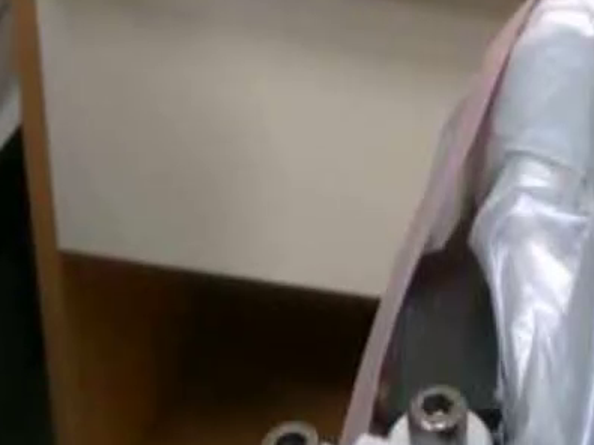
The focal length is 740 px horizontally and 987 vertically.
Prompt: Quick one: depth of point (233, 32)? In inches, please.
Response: Approximately 14.5 inches.

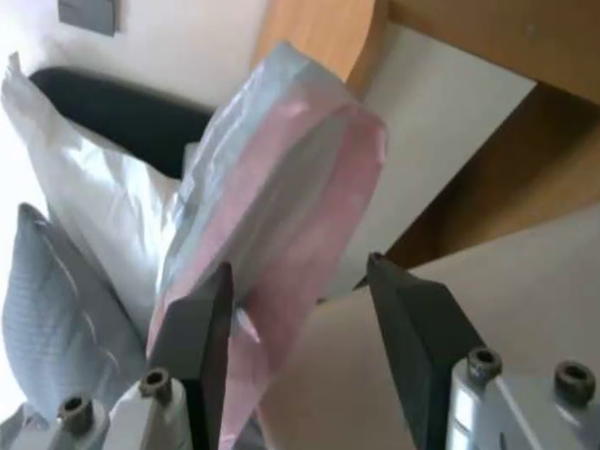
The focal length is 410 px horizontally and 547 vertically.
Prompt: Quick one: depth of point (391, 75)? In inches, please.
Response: Approximately 13.8 inches.

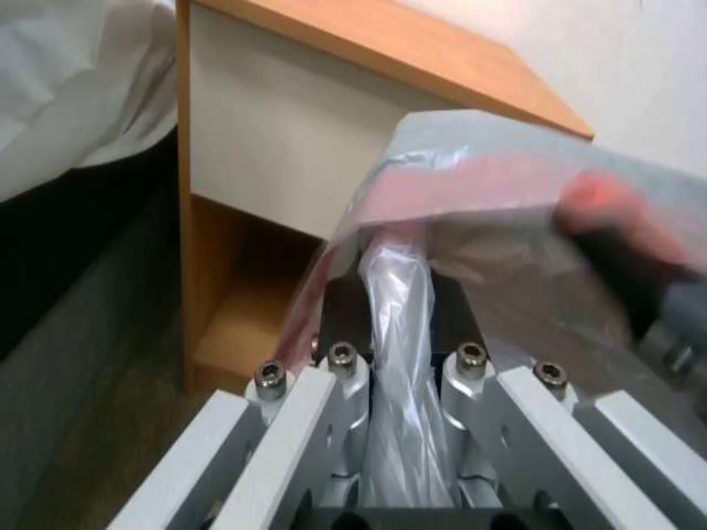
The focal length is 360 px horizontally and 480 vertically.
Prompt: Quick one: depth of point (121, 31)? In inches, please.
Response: Approximately 12.9 inches.

